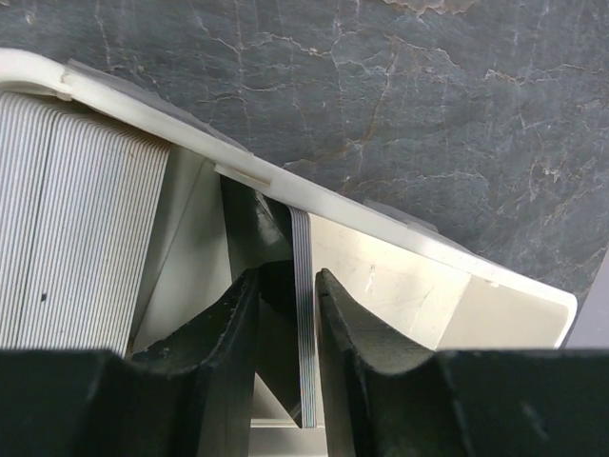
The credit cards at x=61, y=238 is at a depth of 92 millimetres.
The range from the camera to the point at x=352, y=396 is 62 millimetres.
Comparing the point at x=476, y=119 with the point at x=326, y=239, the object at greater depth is the point at x=476, y=119.
